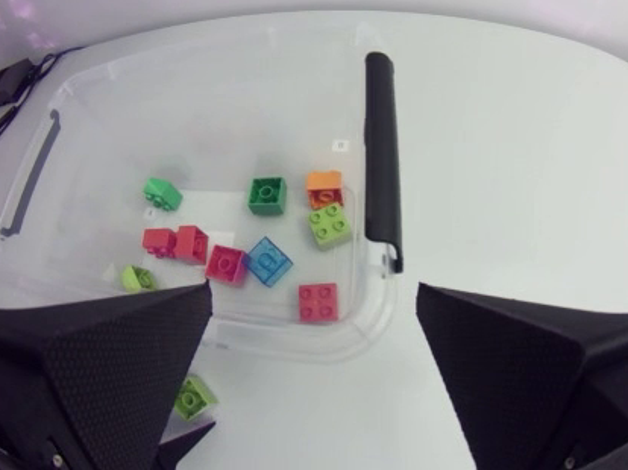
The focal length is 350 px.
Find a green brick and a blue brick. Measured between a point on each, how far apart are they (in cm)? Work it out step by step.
Green brick: pixel (326, 220), depth ≈ 30.7 cm
Blue brick: pixel (266, 260), depth ≈ 30.3 cm
Offset across the image ≈ 6.4 cm
Depth offset = 30.7 − 30.3 = 0.4 cm
Straight-line distance = √(offset across the image² + depth offset²) = √(6.4² + 0.4²) = 6.4 cm
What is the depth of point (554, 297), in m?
0.259
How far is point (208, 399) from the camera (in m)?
0.259
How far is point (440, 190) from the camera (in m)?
0.326
